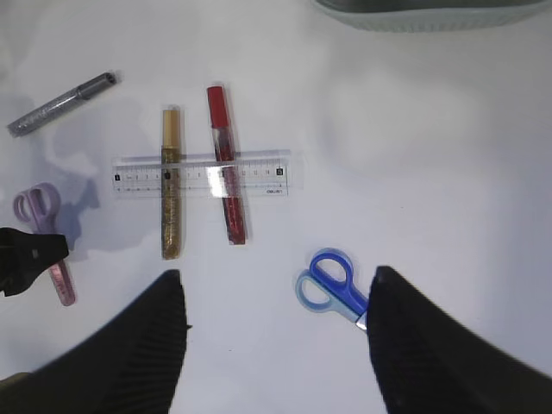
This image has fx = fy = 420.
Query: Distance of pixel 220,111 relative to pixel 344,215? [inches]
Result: 5.1 in
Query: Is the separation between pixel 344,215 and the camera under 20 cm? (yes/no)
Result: no
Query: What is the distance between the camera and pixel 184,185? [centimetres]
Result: 36.5 cm
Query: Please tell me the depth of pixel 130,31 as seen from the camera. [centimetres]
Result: 37.0 cm
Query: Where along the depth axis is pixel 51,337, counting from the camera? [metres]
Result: 0.448 m
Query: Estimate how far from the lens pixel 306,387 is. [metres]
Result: 0.357 m
